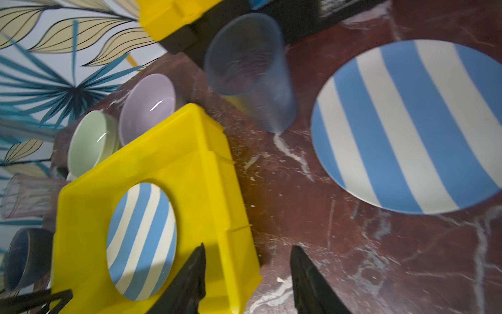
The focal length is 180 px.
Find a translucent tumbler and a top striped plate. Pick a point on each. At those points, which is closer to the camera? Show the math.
Translucent tumbler: pixel (243, 36), depth ≈ 19.7 cm
Top striped plate: pixel (406, 116), depth ≈ 22.0 cm
Comparison: 19.7 < 22.0
Answer: translucent tumbler
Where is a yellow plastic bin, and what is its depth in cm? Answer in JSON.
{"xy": [180, 157], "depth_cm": 36.2}
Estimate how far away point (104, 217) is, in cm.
40.7
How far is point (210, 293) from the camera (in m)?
0.280
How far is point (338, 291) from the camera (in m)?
0.216
